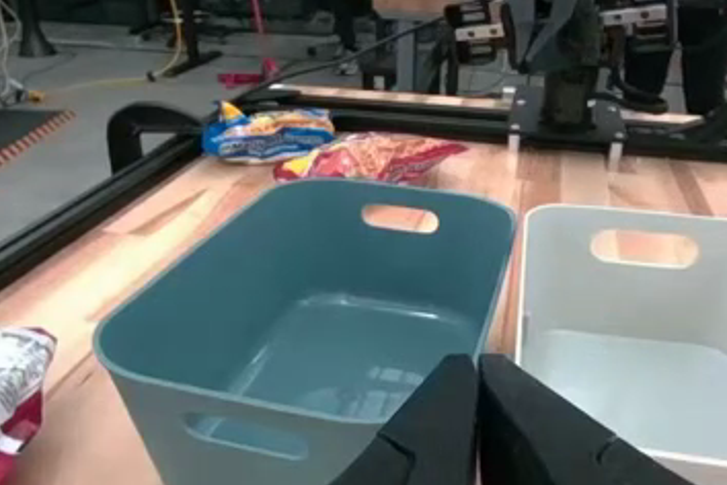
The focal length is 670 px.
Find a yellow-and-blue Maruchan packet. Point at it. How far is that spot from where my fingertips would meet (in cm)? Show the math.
Where the fingertips would meet: at (474, 386), depth ≈ 11.0 cm
Yellow-and-blue Maruchan packet: at (272, 136), depth ≈ 63.7 cm
Forward = object depth - fingertip depth = 63.7 - 11.0 = 52.7 cm
Right of the fingertips ≈ -14.5 cm
Down from the fingertips ≈ -14.7 cm
Total distance = sqrt(forward^2 + right^2 + down^2) = sqrt(52.7^2 + (-14.5)^2 + (-14.7)^2) = 56.6 cm
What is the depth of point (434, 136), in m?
0.73
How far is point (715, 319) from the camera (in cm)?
38.7
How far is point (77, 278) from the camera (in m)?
0.45
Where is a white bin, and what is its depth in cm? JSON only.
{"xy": [674, 348], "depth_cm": 39.9}
